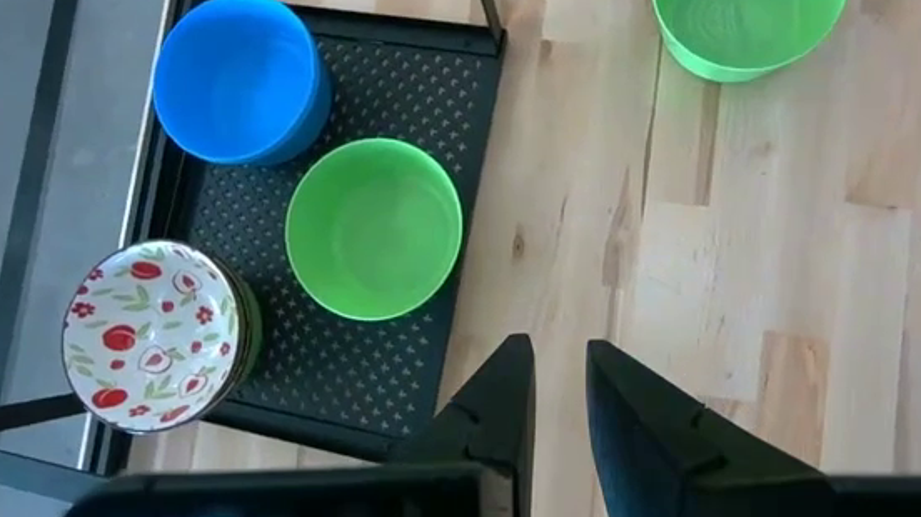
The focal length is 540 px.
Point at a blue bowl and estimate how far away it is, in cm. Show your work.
Pixel: (236, 75)
Edge pixels: (154, 78), (329, 78)
Apparent size = 329 - 154 = 175 px
True size ≈ 12.4 cm
Distance from the camera = focal length · true size / apparent size = 540 · 12.4 / 175 = 38.3 cm
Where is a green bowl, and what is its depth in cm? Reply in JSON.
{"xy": [374, 227], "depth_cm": 38.8}
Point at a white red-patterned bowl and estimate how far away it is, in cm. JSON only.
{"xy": [149, 336], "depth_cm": 37.7}
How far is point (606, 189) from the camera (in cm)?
38.1
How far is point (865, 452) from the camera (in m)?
0.346
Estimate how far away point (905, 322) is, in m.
0.350
